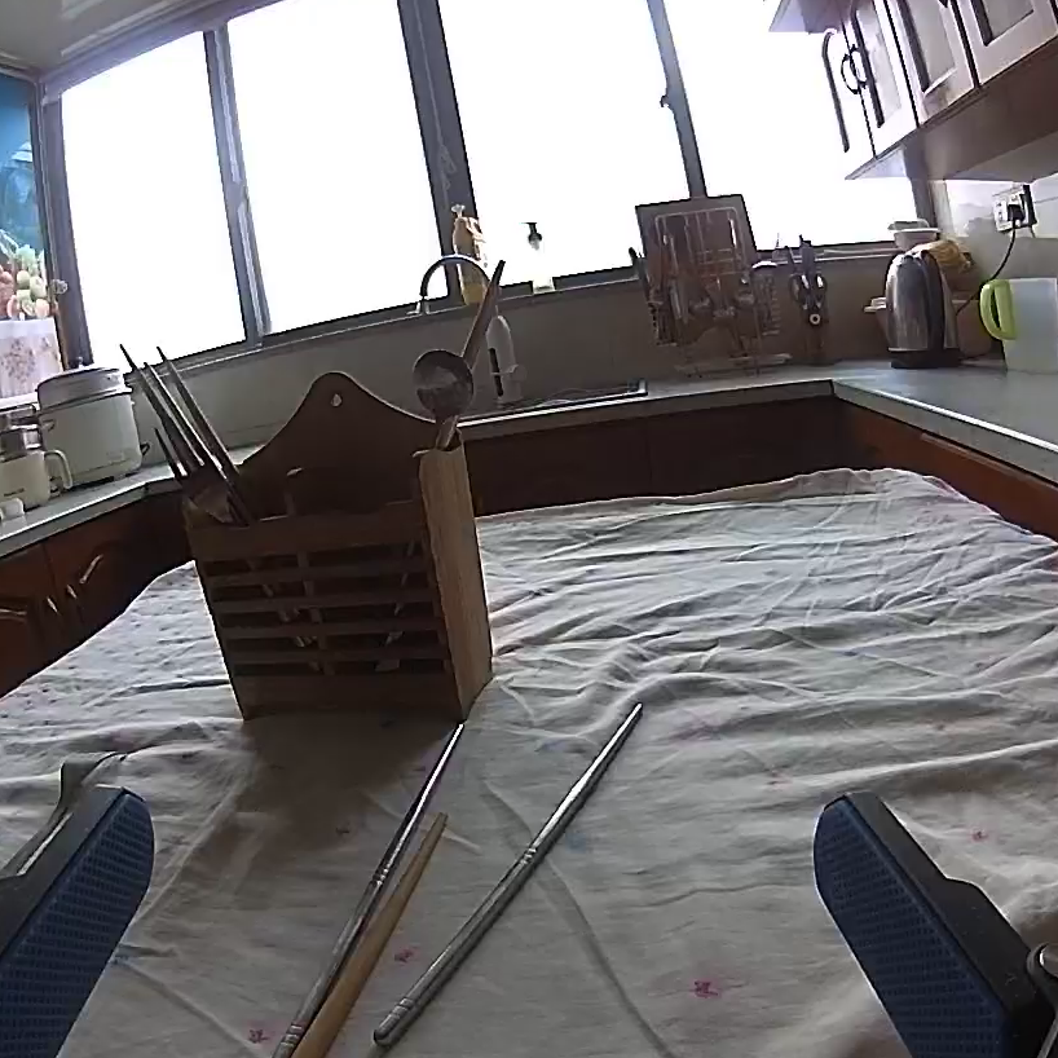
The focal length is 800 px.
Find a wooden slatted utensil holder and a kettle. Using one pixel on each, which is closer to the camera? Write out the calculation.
Wooden slatted utensil holder: pixel (343, 599), depth ≈ 40.9 cm
Kettle: pixel (917, 302), depth ≈ 128.2 cm
Compare the depths: 40.9 < 128.2
Closer to the camera: wooden slatted utensil holder
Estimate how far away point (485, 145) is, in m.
2.021
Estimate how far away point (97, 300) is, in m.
2.362
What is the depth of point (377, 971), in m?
0.233
